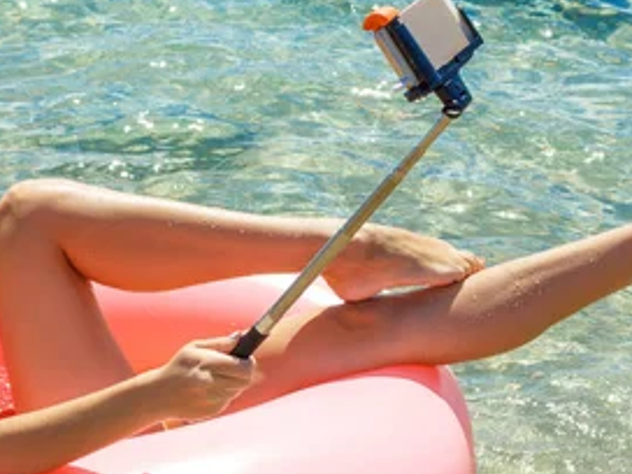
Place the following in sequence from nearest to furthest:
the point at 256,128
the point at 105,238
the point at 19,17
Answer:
1. the point at 105,238
2. the point at 256,128
3. the point at 19,17

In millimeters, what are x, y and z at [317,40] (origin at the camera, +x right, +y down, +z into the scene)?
(3, -836, 6499)

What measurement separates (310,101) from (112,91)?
30.5 inches

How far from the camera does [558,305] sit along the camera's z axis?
294 centimetres

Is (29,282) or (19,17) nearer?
(29,282)

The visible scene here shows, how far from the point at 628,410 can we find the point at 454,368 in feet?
1.64

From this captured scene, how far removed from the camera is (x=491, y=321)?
2913mm

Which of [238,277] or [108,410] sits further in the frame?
[238,277]

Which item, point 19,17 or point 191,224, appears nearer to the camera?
point 191,224

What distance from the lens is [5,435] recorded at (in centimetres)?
245

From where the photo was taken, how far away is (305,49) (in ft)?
20.9

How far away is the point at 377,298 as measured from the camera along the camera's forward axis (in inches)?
117

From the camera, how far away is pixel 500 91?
601 cm

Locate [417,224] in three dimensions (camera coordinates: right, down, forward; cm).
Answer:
(32, -4, 487)

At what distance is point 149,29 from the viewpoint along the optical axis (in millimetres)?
6584

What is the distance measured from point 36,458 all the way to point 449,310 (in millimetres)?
887

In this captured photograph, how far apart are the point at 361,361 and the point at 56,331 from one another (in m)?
0.59

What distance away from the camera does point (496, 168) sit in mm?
5291

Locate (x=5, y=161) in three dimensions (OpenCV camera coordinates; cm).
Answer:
(-109, -27, 524)

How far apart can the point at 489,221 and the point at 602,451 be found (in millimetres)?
1303

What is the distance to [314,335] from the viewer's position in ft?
9.63

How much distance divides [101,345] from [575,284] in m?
0.92

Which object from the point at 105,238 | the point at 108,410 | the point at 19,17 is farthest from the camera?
the point at 19,17
